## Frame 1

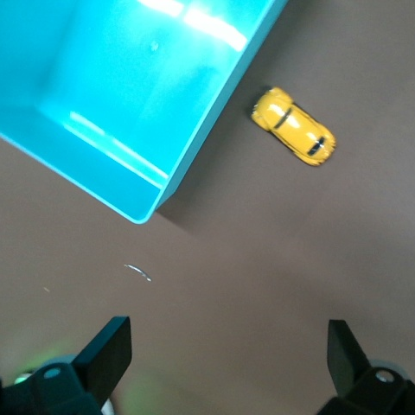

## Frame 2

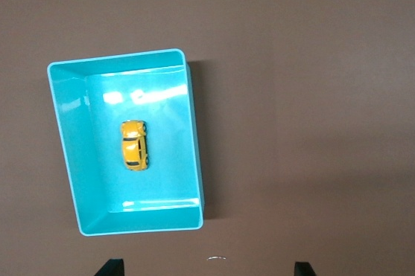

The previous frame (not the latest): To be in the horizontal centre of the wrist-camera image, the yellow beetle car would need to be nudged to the left.
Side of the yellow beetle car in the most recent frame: left.
